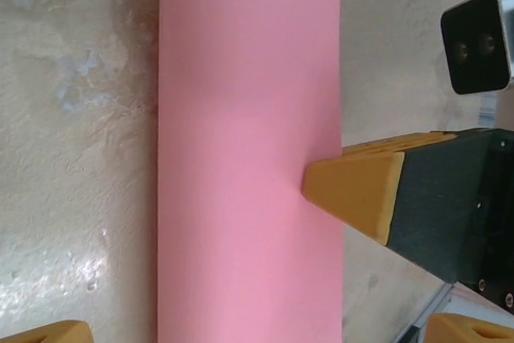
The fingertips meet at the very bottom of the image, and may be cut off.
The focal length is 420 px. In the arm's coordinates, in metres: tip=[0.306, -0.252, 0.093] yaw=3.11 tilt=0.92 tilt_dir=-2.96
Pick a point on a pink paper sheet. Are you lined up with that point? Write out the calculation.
Pink paper sheet: at (251, 257)
Going straight down, the gripper lands at: (73, 243)
Error right in the image ≈ 0.057 m
Error up in the image ≈ -0.017 m
Image right, in the arm's axes = (cos(yaw), sin(yaw)) = (cos(3.11), sin(3.11)) = (-1.000, 0.032)
Image up, in the arm's axes = (-sin(yaw), cos(yaw)) = (-0.032, -1.000)
Move = error right × image right + error up × image up = 0.057 × (-1.000, 0.032) + (-0.017) × (-0.032, -1.000) = (-0.056, 0.019) m
Goal = tip + move = (0.306, -0.252) + (-0.056, 0.019) = (0.250, -0.233) m
Length of the move = √((-0.056)² + 0.019²) = 0.059 m
Lined up (within 0.02 m)? 0.059 ≥ 0.02, so no
